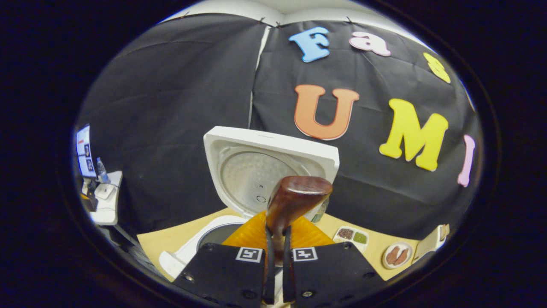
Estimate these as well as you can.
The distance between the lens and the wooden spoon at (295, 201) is 2.9 in.
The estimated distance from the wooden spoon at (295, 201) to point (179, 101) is 38.3 in.
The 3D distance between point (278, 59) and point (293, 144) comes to 32.9 in.
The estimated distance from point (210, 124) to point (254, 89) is 15.4 in.
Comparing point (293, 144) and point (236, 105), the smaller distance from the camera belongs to point (293, 144).
